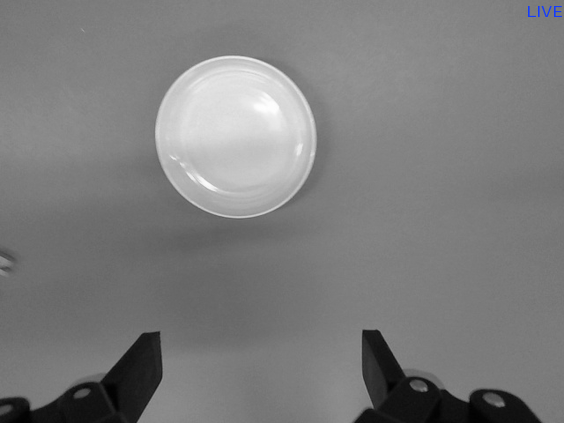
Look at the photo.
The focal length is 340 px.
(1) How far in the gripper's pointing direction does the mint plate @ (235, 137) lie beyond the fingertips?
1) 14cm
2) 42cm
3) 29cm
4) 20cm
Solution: 3)
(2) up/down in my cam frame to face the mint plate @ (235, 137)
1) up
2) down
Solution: 1)
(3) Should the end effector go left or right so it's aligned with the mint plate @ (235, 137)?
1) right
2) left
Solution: 2)
